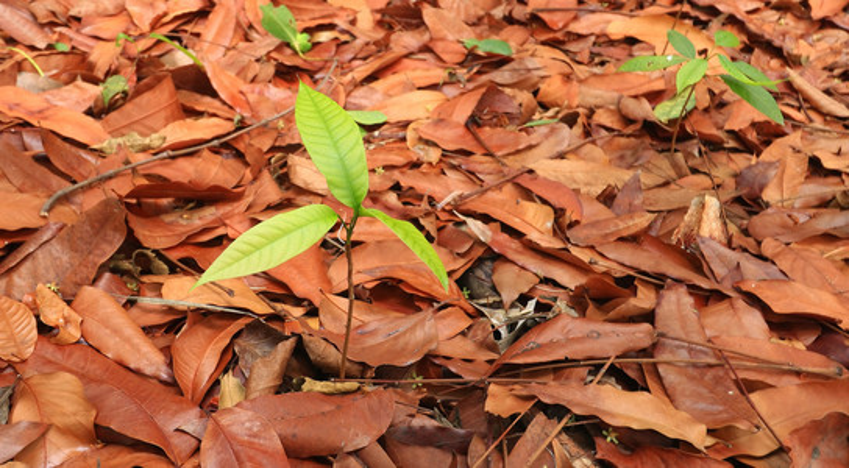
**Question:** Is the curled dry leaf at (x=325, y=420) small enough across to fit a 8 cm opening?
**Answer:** Yep.

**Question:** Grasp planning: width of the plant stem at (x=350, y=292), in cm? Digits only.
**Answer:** 0.3

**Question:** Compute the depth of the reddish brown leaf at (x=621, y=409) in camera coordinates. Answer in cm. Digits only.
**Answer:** 58.6

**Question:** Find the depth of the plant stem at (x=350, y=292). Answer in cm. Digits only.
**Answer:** 54.6

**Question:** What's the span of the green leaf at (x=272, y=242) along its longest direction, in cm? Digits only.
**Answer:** 8.1

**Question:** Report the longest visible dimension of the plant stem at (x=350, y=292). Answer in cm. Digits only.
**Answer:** 9.2

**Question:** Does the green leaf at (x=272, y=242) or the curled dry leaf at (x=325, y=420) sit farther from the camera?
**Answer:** curled dry leaf

